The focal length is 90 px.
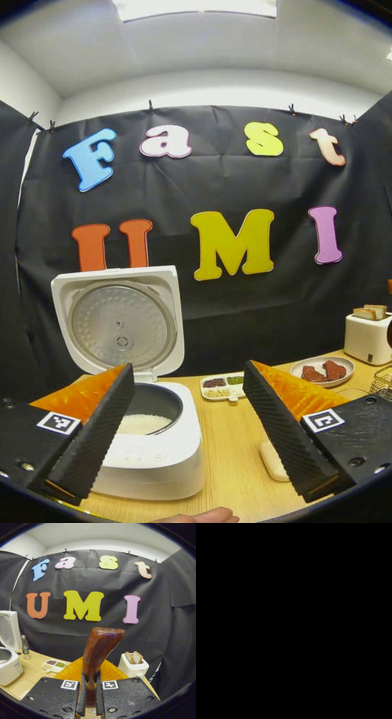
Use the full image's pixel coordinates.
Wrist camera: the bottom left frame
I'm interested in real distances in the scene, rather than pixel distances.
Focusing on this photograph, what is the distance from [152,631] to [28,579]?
1497 millimetres

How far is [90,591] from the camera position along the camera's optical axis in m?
0.77

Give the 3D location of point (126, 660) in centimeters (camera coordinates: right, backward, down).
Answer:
(16.2, -42.0, 24.6)

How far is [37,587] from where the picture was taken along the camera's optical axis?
69.4 centimetres

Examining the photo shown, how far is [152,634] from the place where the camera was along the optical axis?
760 millimetres

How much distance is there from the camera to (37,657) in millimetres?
552

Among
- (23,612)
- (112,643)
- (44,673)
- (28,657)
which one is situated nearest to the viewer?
(112,643)

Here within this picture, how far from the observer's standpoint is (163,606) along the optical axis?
758mm

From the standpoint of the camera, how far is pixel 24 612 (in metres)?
0.67

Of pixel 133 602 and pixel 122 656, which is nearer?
pixel 122 656

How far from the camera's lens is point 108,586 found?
0.78m

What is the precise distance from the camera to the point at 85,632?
2.587 ft

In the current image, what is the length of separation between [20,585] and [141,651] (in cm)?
155.0

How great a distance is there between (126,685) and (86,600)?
0.79 m

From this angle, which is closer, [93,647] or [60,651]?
[93,647]

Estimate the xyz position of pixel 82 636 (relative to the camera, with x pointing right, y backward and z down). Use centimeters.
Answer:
(-13.7, -78.6, 16.3)

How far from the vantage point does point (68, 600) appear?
29.82 inches

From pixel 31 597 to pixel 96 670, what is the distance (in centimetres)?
97.1

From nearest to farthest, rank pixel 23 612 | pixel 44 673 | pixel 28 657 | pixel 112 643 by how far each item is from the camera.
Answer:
pixel 112 643
pixel 44 673
pixel 28 657
pixel 23 612

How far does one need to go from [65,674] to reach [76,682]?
0.03m

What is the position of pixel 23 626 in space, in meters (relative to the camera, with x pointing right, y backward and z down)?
(-0.771, -0.665, 0.062)

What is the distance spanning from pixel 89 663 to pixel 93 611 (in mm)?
726

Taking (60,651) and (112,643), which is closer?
(112,643)
